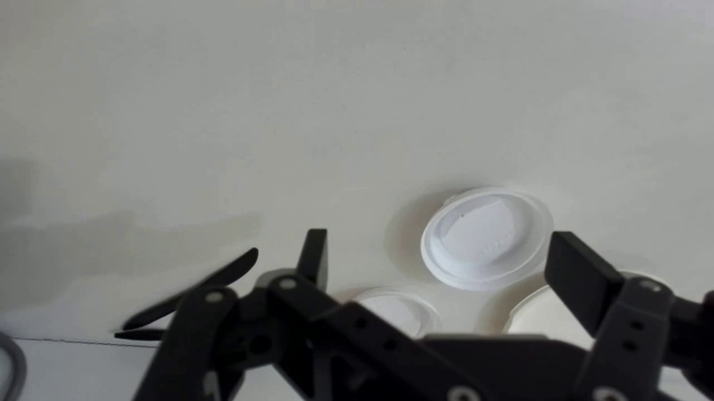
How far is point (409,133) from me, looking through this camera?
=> 0.259 metres
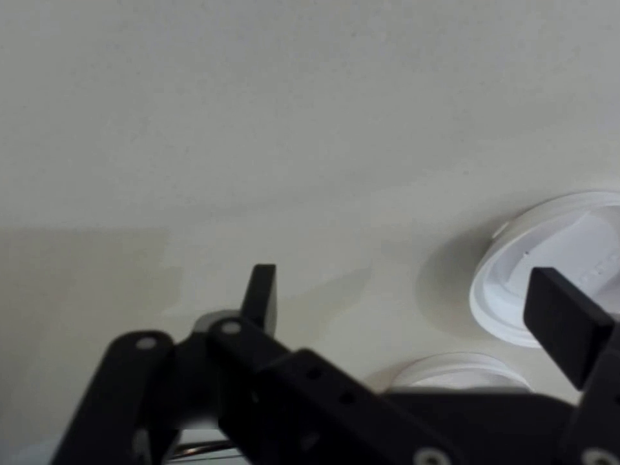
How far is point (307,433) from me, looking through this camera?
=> 0.085 metres
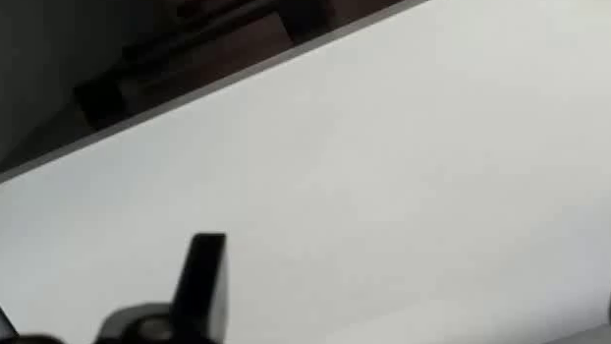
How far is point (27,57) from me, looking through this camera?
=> 0.794 metres
